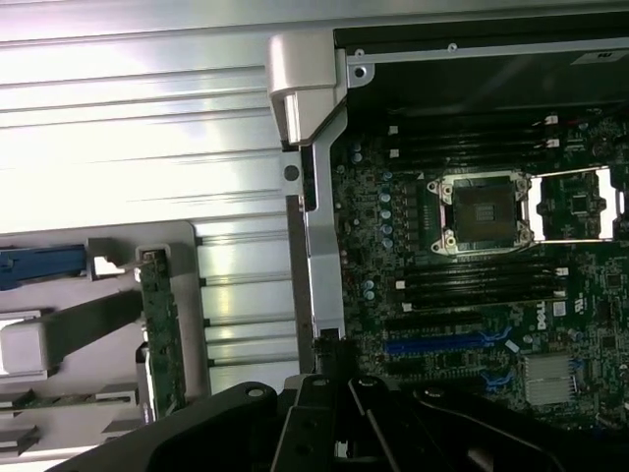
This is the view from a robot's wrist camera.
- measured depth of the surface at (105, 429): 35.4cm
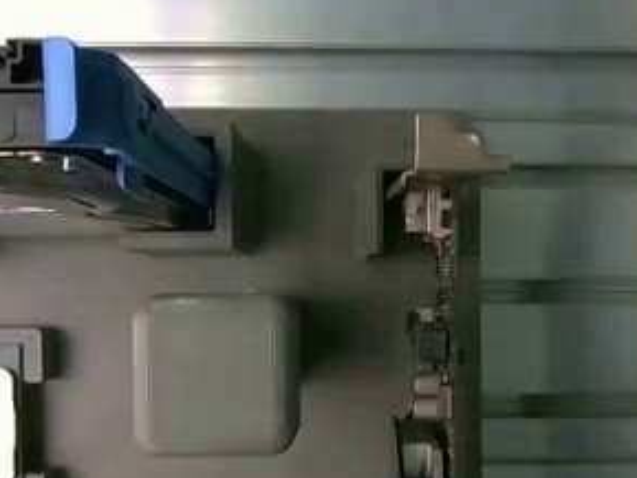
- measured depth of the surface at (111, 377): 29.5cm
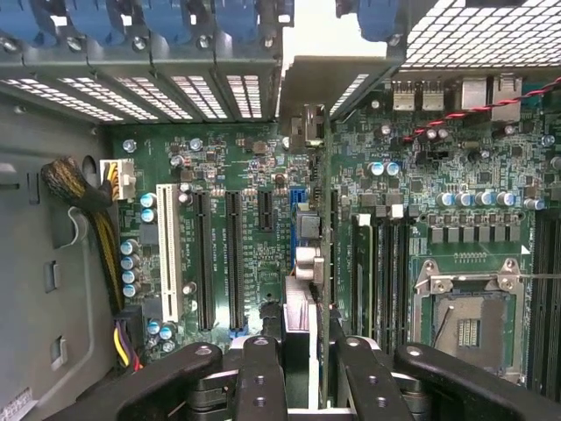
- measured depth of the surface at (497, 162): 22.5cm
